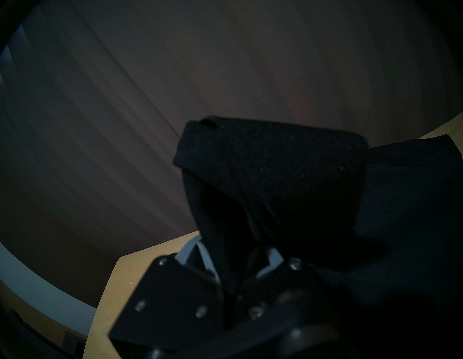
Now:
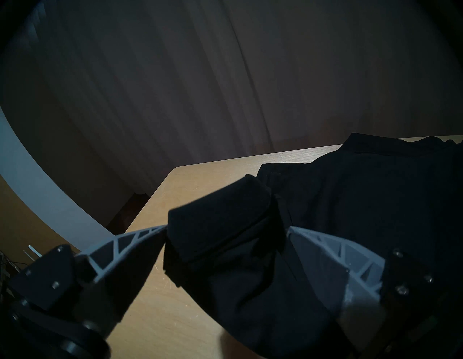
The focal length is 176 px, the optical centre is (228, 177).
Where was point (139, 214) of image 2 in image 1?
[97, 311]
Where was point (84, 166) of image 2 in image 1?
[66, 249]
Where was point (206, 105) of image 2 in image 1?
[153, 171]
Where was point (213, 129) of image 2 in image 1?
[168, 189]
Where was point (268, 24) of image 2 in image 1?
[179, 89]
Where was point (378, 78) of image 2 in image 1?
[297, 102]
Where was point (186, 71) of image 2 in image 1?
[125, 148]
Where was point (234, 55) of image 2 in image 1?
[161, 124]
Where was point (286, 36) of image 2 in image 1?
[199, 96]
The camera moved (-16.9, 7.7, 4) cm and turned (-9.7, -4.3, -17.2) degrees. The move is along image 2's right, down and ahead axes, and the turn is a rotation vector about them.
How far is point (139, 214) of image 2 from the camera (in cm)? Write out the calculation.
Same point in image 1: (97, 311)
Lens distortion: too large to triangulate
Depth by eye ≈ 35.9 cm
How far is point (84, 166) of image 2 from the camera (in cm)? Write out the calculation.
Same point in image 1: (66, 249)
Lens distortion: too large to triangulate
Depth by eye ≈ 164.2 cm
